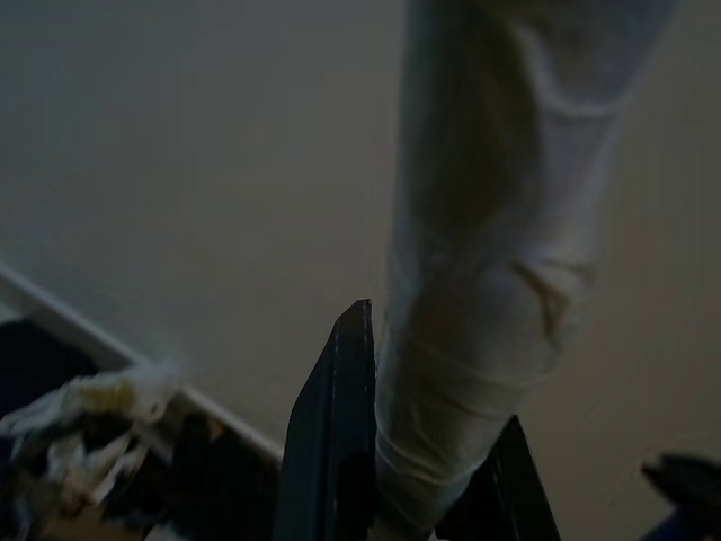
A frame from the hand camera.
Which has more distance from the camera: the spot at pixel column 338, row 437 or the spot at pixel column 159, row 484?
Answer: The spot at pixel column 159, row 484.
Can you see whether the spot at pixel column 165, row 367 or the spot at pixel column 463, row 26 is farther from the camera?
Answer: The spot at pixel column 165, row 367.
Determine whether the spot at pixel column 54, row 306 or the spot at pixel column 541, row 234 is closer to the camera.
Answer: The spot at pixel column 541, row 234.
how far is it the spot at pixel column 541, row 234 to the spot at pixel column 165, row 367
Round it. Write numbers in words.
Answer: Ninety-eight centimetres.
How far is the spot at pixel column 131, row 373 from where the picture was taken? Round it. Write numbers in words.
Answer: Eighty-five centimetres.
